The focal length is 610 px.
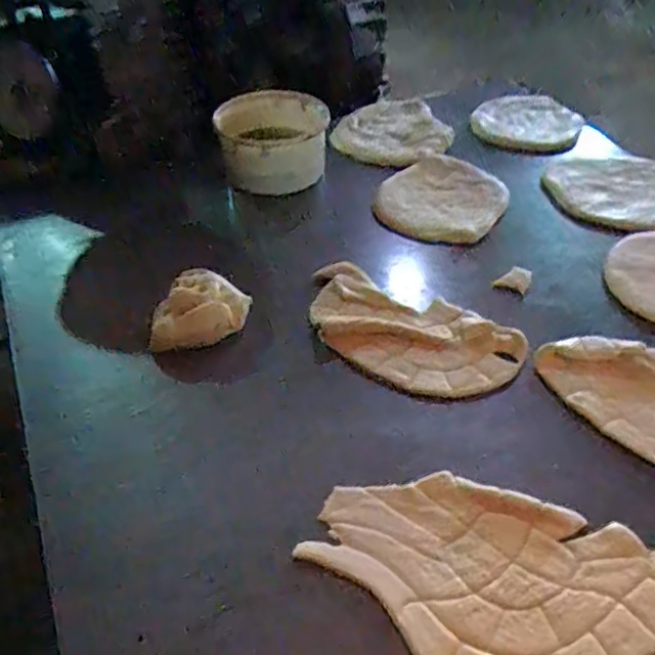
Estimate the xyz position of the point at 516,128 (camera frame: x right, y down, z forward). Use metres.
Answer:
(0.426, -0.449, 1.386)

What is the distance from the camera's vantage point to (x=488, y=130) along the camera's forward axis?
4.568 ft

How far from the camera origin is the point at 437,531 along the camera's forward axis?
0.685m

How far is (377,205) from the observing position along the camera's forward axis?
3.910 ft

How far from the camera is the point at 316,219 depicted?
128.0cm

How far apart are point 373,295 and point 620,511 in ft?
1.548

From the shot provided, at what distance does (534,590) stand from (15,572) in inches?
20.74

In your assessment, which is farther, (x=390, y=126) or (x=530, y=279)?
(x=390, y=126)

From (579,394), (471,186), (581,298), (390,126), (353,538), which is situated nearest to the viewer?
(353,538)

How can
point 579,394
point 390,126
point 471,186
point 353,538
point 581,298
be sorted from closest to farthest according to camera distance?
1. point 353,538
2. point 579,394
3. point 581,298
4. point 471,186
5. point 390,126

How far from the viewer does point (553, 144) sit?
1.340 meters

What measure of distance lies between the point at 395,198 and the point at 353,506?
68.1 centimetres

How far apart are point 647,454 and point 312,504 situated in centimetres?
42.2

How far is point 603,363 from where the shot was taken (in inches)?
33.83

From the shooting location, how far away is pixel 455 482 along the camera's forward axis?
731 mm

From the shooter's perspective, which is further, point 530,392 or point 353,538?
point 530,392

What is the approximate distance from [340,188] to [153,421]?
2.234 feet

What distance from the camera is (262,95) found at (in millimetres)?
1317

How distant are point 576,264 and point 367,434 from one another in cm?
51.2

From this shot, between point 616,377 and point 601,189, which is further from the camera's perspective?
point 601,189

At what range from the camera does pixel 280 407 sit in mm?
835

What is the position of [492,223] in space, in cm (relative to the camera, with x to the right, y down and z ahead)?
(30.9, -19.4, 114.9)

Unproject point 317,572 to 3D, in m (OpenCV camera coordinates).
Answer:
(-0.011, 0.265, 0.664)
